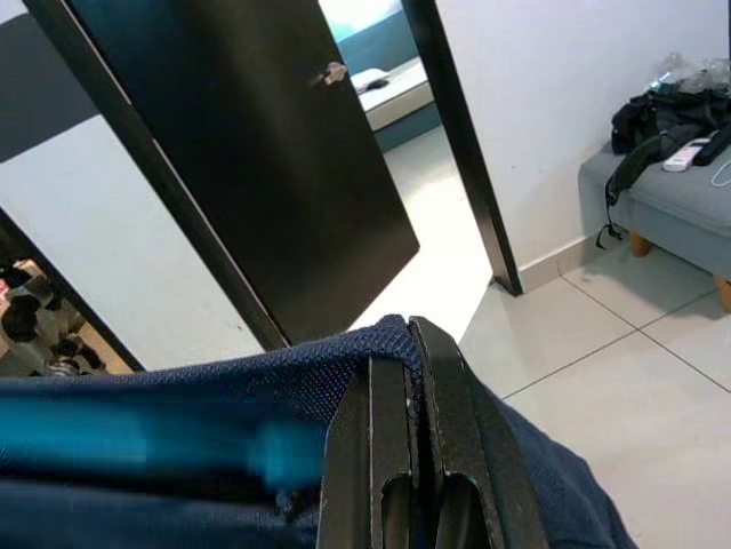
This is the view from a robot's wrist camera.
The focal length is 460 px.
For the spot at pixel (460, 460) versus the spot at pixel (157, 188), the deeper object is the spot at pixel (157, 188).
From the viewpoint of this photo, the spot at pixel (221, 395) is 10.6 cm away.
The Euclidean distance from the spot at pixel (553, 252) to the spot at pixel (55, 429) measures 136.8 cm.
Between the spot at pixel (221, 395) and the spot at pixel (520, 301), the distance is 134.6 cm.
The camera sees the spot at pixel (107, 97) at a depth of 101.6 cm.
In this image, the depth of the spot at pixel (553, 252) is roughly 134.0 cm.
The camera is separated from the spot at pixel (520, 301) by 135.6 cm.
